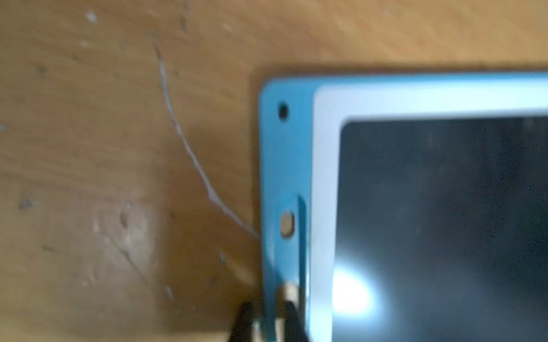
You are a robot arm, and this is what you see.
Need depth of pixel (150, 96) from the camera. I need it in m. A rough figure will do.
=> 0.08 metres
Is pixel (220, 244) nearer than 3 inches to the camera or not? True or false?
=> false
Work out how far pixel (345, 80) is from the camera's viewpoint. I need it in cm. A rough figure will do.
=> 8 centimetres
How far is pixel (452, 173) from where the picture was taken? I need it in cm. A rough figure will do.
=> 10 centimetres
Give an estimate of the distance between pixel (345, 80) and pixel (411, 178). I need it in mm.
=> 39 millimetres
